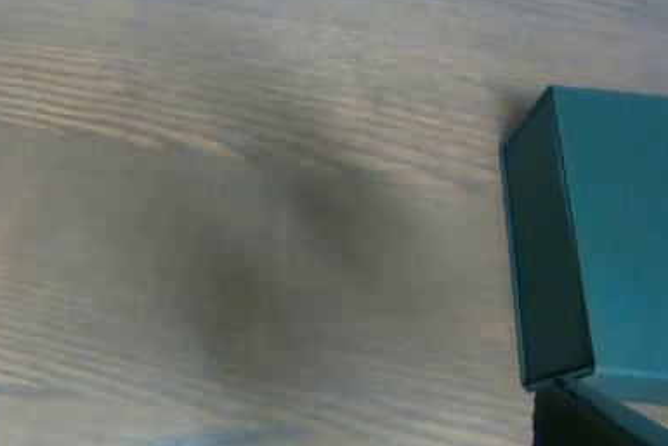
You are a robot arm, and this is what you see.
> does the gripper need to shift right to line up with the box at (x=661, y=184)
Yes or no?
Yes.
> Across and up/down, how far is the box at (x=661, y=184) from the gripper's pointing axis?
Right by 23.3 cm, then down by 6.1 cm.
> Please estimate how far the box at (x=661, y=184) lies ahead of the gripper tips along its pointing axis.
Around 22.8 cm.
